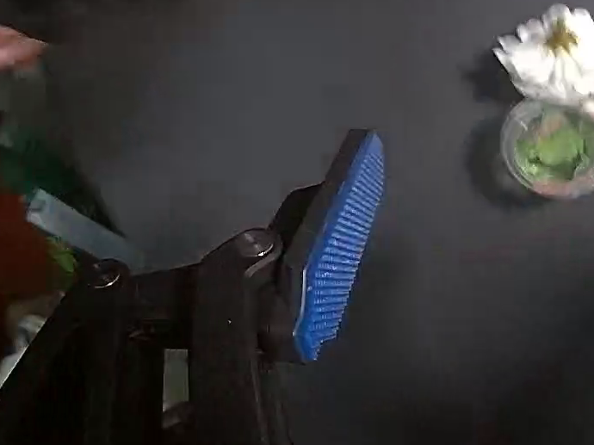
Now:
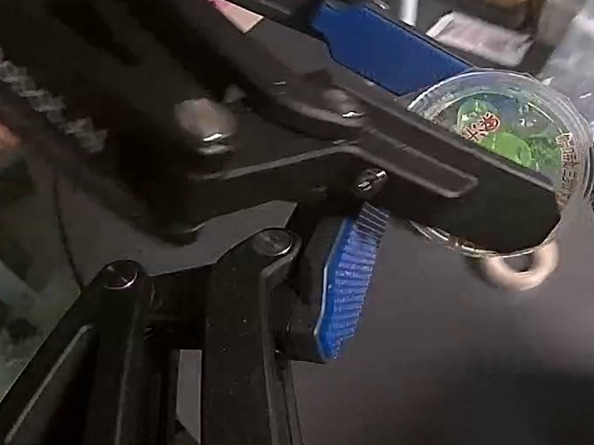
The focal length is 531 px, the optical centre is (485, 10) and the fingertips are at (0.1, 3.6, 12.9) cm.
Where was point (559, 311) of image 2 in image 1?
out of view
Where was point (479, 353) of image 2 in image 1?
out of view
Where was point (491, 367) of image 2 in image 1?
out of view
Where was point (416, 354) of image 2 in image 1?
[531, 265]
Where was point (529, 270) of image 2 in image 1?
out of view
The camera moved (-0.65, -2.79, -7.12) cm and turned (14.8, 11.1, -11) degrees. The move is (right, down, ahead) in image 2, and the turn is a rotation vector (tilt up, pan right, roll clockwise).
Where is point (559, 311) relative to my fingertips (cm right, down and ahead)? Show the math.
In image 1: out of view, so can't triangulate
Estimated depth ≈ 26.8 cm
Right of the camera ≈ 4.2 cm
Down from the camera ≈ 17.3 cm
Offset = (right, down, depth) - fingertips = (4.2, 17.3, 26.8) - (0.1, 3.6, 12.9) = (4.1, 13.7, 13.9) cm
Would the fingertips close on that exact spot? no
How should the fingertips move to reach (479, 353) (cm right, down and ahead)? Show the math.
In image 1: out of view, so can't triangulate
Estimated depth ≈ 23.9 cm
Right of the camera ≈ -0.3 cm
Down from the camera ≈ 18.2 cm
Offset = (right, down, depth) - fingertips = (-0.3, 18.2, 23.9) - (0.1, 3.6, 12.9) = (-0.4, 14.6, 11.0) cm
Would the fingertips close on that exact spot? no
